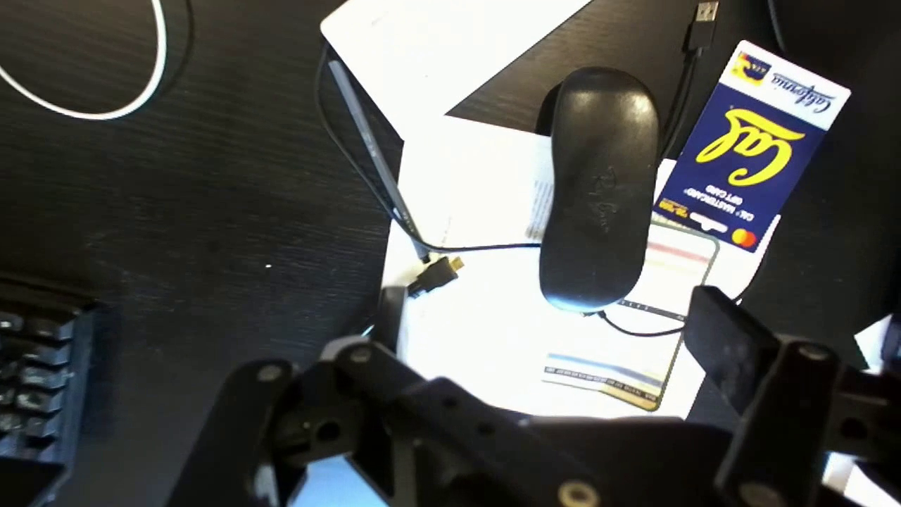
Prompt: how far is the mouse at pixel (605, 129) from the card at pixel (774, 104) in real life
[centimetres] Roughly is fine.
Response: 14 centimetres

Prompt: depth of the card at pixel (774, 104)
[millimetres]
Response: 375 millimetres

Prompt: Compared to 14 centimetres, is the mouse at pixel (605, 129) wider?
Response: no

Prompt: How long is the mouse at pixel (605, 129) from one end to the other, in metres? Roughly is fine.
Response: 0.17 metres

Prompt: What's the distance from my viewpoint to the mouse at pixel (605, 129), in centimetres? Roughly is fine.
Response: 33 centimetres

